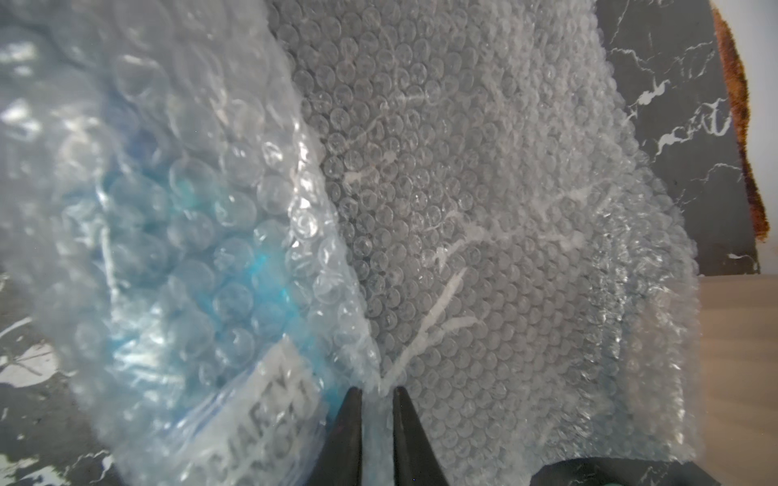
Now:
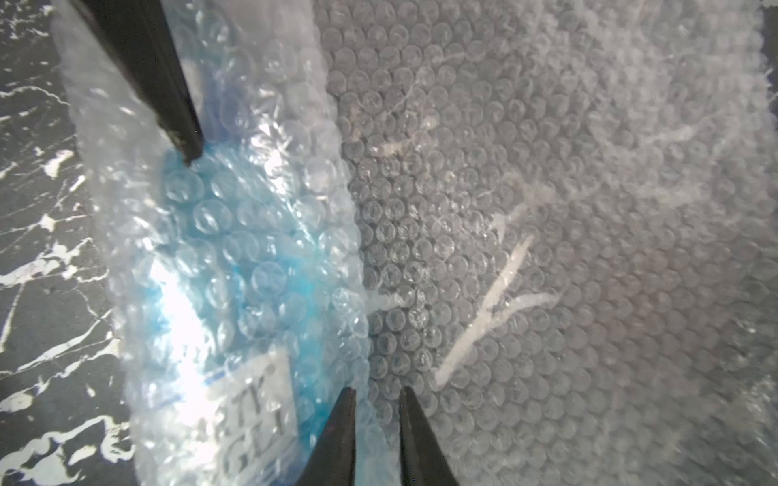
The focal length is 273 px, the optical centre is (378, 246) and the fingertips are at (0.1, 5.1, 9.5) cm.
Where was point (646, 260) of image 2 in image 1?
[544, 292]
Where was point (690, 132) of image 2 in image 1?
[584, 192]
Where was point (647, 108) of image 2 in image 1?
[556, 171]
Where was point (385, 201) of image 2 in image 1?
[349, 224]
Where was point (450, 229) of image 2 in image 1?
[402, 254]
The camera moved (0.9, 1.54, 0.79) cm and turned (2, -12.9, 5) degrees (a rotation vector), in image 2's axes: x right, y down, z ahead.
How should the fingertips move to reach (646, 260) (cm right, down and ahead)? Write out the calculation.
Same point in image 1: (544, 292)
Lens distortion: small, but non-square pixels can throw off triangulation
Estimated depth ≈ 13.6 cm
Right of the camera ≈ 13.5 cm
Down from the camera ≈ 0.6 cm
From the fingertips = (right, down, depth) − fingertips = (13.5, 0.6, 13.6) − (0.1, 5.1, 9.5) = (13.4, -4.5, 4.1) cm
Between the fingers? no
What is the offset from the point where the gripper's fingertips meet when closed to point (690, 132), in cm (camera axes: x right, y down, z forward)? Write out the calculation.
Same point in image 1: (584, 192)
Lens distortion: small, but non-square pixels can throw off triangulation
Estimated depth ≈ 13.9 cm
Right of the camera ≈ 16.0 cm
Down from the camera ≈ -5.4 cm
From the fingertips = (right, down, depth) − fingertips = (16.0, -5.4, 13.9) − (0.1, 5.1, 9.5) = (15.9, -10.5, 4.4) cm
Between the fingers? no
